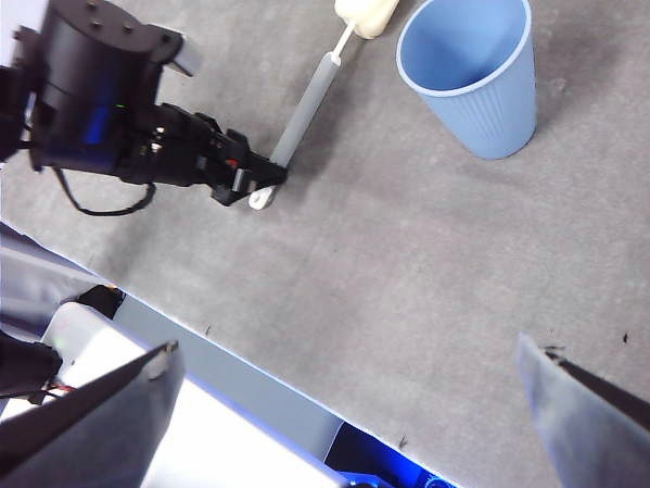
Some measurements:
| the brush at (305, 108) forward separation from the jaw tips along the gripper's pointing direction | 38.9 cm |
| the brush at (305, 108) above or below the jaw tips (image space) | above |
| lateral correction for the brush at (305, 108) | left |
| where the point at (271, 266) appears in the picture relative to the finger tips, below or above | above |
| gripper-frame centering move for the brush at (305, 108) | left: 4.9 cm, up: 3.7 cm |
